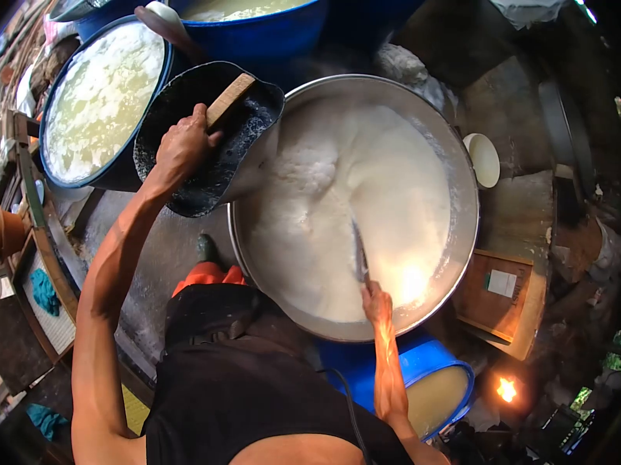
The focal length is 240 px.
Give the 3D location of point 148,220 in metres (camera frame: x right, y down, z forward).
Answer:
(-0.237, -0.018, 0.290)

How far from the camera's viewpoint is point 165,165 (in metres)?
0.289

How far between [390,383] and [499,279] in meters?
1.318

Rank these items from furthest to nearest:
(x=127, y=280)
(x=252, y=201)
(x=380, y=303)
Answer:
(x=252, y=201)
(x=380, y=303)
(x=127, y=280)

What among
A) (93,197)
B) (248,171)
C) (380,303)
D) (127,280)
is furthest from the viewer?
(93,197)

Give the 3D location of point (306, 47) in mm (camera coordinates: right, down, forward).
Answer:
(-9, -532, 528)

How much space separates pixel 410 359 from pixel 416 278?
1.009 ft

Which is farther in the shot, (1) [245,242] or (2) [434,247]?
(2) [434,247]

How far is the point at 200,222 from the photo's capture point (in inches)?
50.77

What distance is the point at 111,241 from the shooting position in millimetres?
238

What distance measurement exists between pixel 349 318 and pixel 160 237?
3.946ft

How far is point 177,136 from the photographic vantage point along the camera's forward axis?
30.1cm

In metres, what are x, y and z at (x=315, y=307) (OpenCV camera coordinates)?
(0.016, 0.237, 0.723)

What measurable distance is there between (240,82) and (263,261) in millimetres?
490

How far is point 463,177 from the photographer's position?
0.710m

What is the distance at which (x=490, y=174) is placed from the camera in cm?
101.8

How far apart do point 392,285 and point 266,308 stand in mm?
501

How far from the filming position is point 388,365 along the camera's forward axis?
0.479 metres

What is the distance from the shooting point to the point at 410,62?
1.150 meters

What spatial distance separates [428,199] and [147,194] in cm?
86.2

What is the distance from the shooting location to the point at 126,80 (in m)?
0.383

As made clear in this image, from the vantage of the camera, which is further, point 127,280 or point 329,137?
point 329,137
